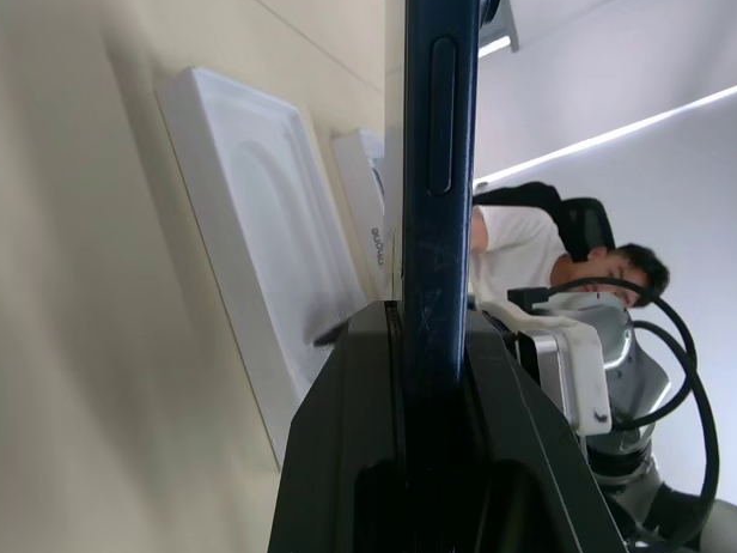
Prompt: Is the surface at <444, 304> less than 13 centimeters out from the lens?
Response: yes

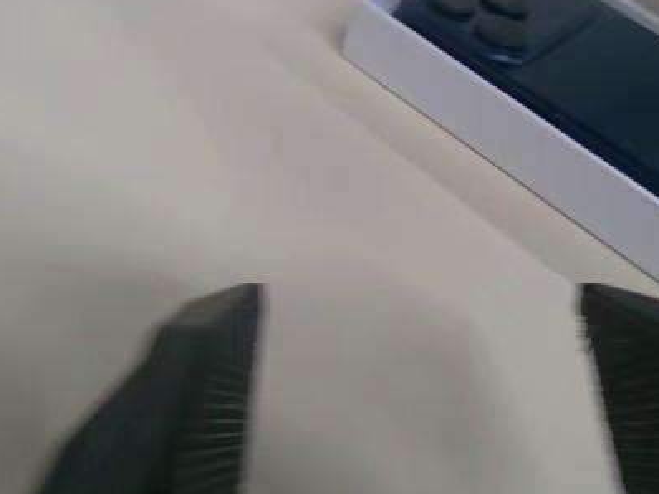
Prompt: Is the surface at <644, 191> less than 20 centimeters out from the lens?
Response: yes

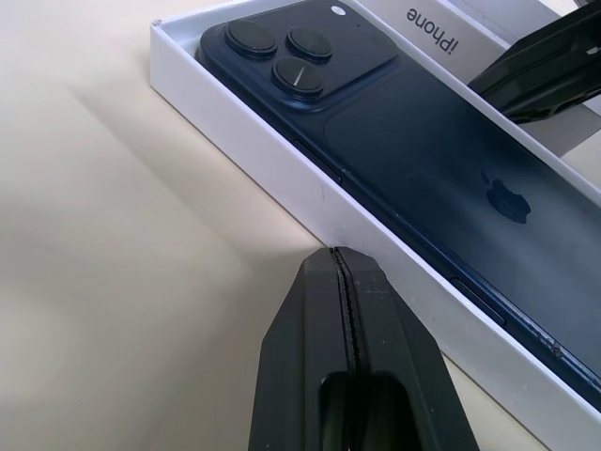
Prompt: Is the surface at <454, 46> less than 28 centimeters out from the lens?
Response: yes

